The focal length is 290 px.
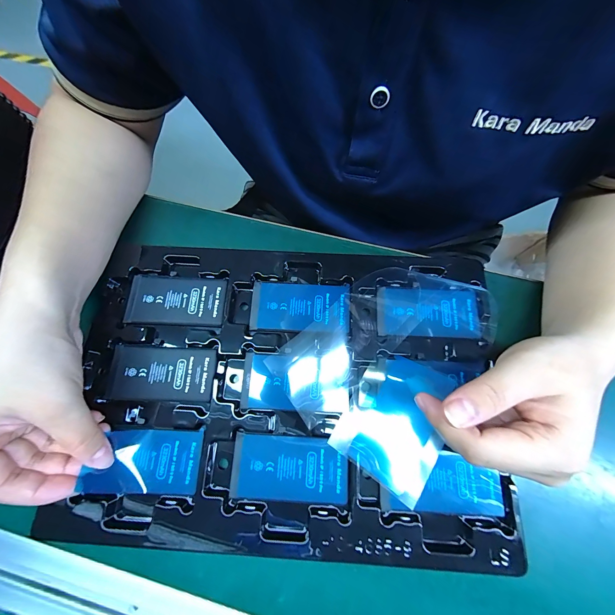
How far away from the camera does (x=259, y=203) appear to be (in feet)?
1.294

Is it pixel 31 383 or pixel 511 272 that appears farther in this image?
pixel 511 272

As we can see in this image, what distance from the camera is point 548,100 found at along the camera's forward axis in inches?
6.46

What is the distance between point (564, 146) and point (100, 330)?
37.1 centimetres

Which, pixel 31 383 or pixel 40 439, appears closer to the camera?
pixel 31 383

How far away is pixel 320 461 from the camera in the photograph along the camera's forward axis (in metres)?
0.212

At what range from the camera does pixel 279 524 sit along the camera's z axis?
0.666 feet

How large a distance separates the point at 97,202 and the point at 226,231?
0.104 metres

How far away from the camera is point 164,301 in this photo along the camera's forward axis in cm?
25.2

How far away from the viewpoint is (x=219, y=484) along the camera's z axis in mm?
213

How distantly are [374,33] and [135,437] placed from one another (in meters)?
0.299

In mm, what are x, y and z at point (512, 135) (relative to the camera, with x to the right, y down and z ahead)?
(130, -109, 182)

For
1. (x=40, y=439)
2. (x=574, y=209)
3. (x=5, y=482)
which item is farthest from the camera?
(x=574, y=209)

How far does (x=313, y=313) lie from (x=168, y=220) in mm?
177

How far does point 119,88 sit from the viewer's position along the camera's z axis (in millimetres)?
228

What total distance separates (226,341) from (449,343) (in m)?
0.185

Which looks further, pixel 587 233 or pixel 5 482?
pixel 587 233

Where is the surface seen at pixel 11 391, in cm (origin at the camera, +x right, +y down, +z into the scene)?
(-17.0, 4.8, 16.4)

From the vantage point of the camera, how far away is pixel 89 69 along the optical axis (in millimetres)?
217

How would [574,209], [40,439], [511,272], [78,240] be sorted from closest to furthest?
[40,439]
[78,240]
[574,209]
[511,272]

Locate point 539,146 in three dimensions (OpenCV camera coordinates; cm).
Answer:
(15.2, -10.5, 18.8)

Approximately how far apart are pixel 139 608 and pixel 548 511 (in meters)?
0.304

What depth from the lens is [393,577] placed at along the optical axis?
197 millimetres
